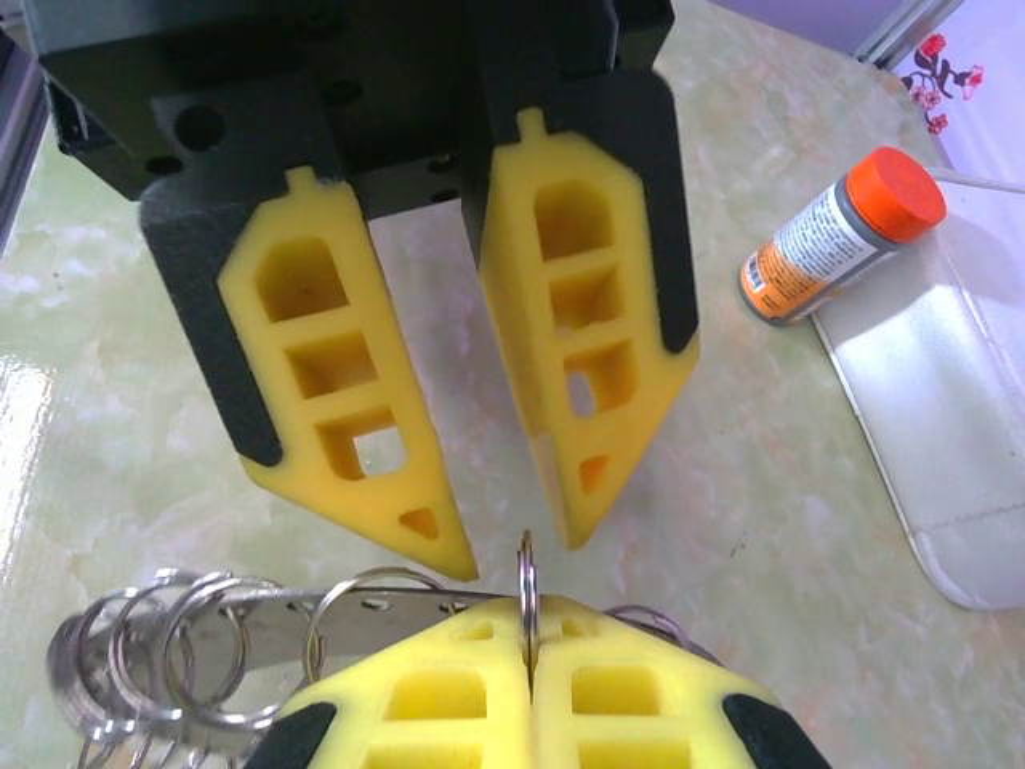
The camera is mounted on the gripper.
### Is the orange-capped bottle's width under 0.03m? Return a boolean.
False

